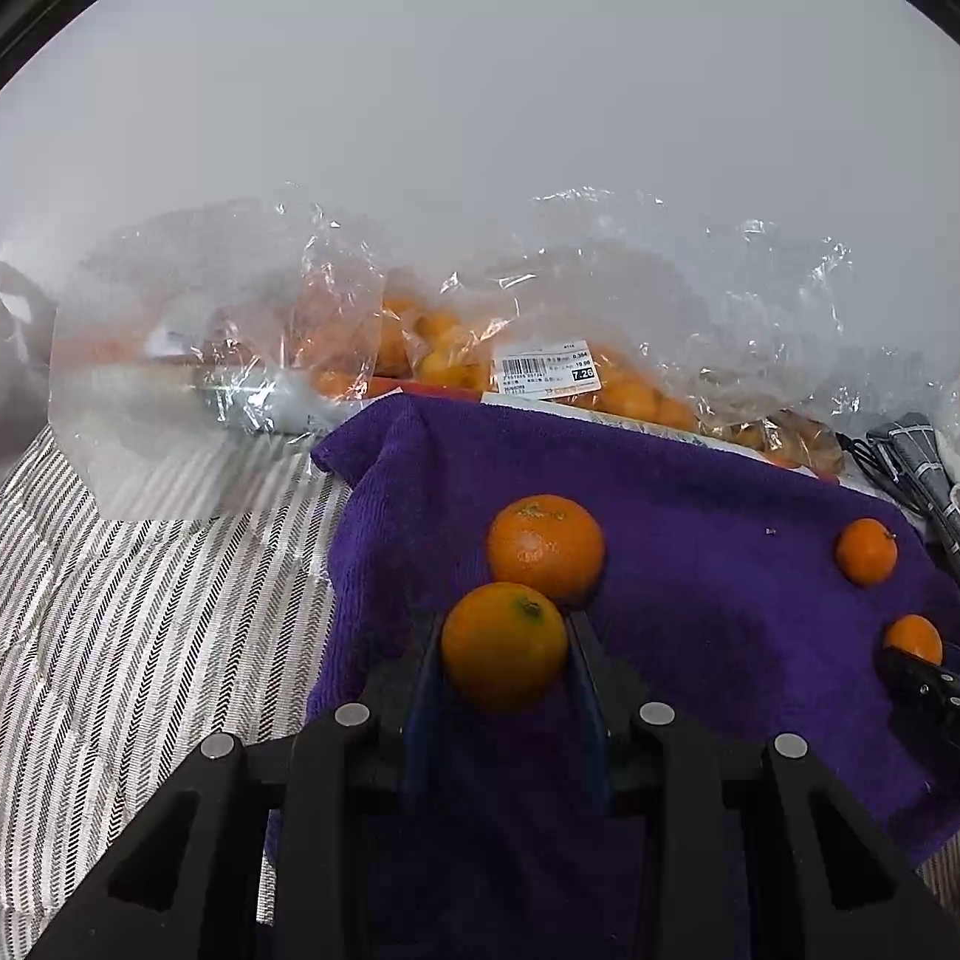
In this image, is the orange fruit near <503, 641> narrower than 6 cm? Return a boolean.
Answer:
true
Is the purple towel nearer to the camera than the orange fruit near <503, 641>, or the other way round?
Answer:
It looks like the orange fruit is nearer.
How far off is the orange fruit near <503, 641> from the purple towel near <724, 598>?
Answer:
The distance is about 13.0 cm.
